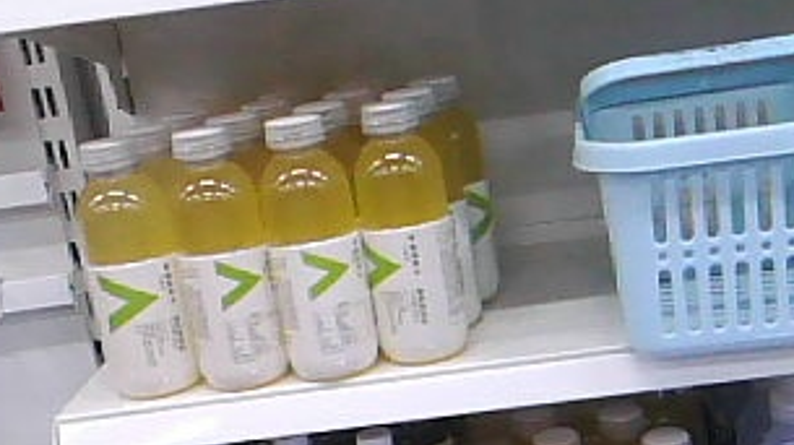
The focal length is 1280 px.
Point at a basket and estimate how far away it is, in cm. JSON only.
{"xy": [735, 225], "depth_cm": 81.3}
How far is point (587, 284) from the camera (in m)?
1.059
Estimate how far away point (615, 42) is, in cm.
116.4
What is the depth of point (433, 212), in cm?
89.7
